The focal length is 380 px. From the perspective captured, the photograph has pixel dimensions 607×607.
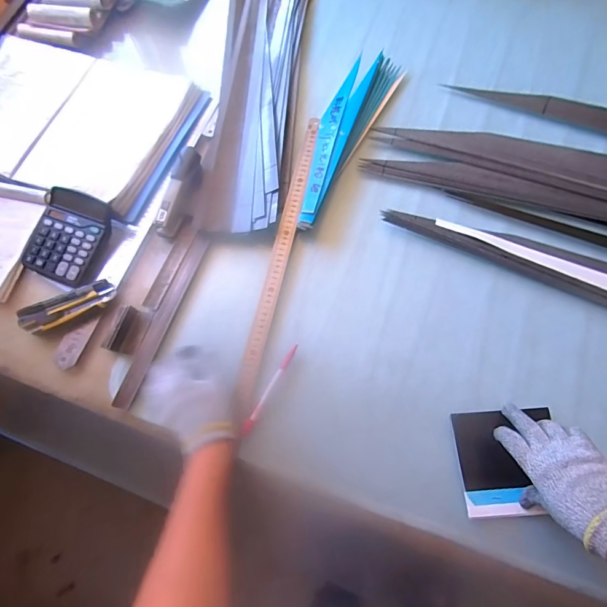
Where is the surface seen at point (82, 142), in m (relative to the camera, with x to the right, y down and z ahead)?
(-0.469, -0.341, 0.805)

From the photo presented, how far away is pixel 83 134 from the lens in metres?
0.804

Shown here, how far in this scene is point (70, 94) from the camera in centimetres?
77.2

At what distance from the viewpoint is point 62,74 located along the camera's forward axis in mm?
792

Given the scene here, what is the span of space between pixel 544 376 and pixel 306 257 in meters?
0.388

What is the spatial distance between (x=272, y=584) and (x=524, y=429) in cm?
36.9

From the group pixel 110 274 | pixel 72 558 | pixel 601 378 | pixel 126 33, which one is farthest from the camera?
pixel 72 558

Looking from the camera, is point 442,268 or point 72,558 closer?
point 442,268

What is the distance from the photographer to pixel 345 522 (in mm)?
500

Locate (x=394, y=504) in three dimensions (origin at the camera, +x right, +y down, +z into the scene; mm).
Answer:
(119, 262, 497)

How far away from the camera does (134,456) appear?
1.762 feet

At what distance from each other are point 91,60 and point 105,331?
61.0 centimetres

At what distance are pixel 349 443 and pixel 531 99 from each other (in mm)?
715

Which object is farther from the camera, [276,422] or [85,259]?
[85,259]

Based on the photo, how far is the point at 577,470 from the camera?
40.3 cm

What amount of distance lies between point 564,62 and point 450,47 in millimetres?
226

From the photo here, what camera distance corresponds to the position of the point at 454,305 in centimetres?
57.1

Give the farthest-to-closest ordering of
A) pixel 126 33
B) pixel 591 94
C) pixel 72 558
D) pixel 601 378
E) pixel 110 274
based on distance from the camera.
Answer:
pixel 72 558
pixel 126 33
pixel 591 94
pixel 110 274
pixel 601 378

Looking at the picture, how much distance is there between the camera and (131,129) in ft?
2.786

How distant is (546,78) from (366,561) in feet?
2.972

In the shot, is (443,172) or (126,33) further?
(126,33)

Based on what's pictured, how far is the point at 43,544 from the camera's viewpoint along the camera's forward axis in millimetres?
1244

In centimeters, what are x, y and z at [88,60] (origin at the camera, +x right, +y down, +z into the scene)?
(-45.4, -51.3, 80.4)
